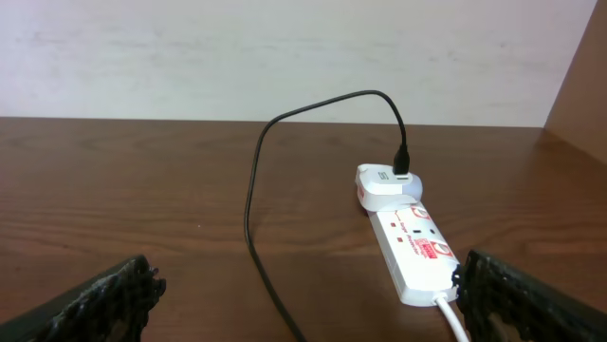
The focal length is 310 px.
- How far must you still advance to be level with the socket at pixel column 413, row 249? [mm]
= 169
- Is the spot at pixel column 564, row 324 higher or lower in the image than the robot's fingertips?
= Lower.
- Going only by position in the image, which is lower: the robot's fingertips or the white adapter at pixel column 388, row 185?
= The robot's fingertips.
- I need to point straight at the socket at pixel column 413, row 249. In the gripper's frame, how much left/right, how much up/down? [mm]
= 108 right, 124 down
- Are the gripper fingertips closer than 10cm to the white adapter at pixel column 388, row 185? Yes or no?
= No.
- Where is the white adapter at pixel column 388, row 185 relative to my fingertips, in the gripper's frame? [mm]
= 95 right, 86 down, 230 forward
